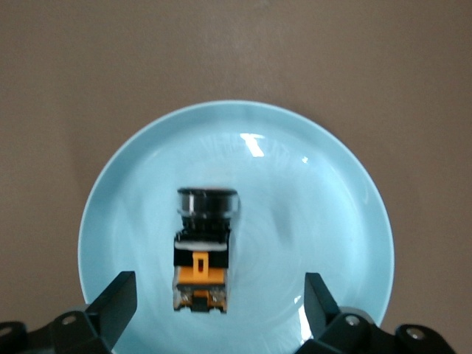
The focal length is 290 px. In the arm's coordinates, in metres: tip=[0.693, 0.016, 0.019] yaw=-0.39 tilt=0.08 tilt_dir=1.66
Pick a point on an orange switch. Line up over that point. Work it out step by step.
Orange switch: pixel (203, 254)
Going straight down, the gripper lands at: (220, 288)
Offset right in the image ≈ -0.007 m
Offset up in the image ≈ 0.023 m
Image right, in the arm's axes = (cos(yaw), sin(yaw)) = (cos(-0.39), sin(-0.39)) = (0.925, -0.380)
Image up, in the arm's axes = (-sin(yaw), cos(yaw)) = (0.380, 0.925)
Move = offset right · image right + offset up · image up = -0.007 · (0.925, -0.380) + 0.023 · (0.380, 0.925) = (0.002, 0.024) m
New position = tip + move = (0.693, 0.016) + (0.002, 0.024) = (0.695, 0.040) m
Distance to move = √(0.002² + 0.024²) = 0.024 m
Lined up before moving (within 0.02 m)? 0.024 ≥ 0.02, so no
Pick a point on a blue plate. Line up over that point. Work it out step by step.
Blue plate: pixel (324, 199)
Going straight down, the gripper lands at: (220, 288)
Offset right in the image ≈ 0.065 m
Offset up in the image ≈ 0.048 m
Image right, in the arm's axes = (cos(yaw), sin(yaw)) = (cos(-0.39), sin(-0.39)) = (0.925, -0.380)
Image up, in the arm's axes = (-sin(yaw), cos(yaw)) = (0.380, 0.925)
Move = offset right · image right + offset up · image up = 0.065 · (0.925, -0.380) + 0.048 · (0.380, 0.925) = (0.078, 0.020) m
New position = tip + move = (0.693, 0.016) + (0.078, 0.020) = (0.771, 0.036) m
Distance to move = √(0.078² + 0.020²) = 0.081 m
Lined up before moving (within 0.02 m)? 0.081 ≥ 0.02, so no
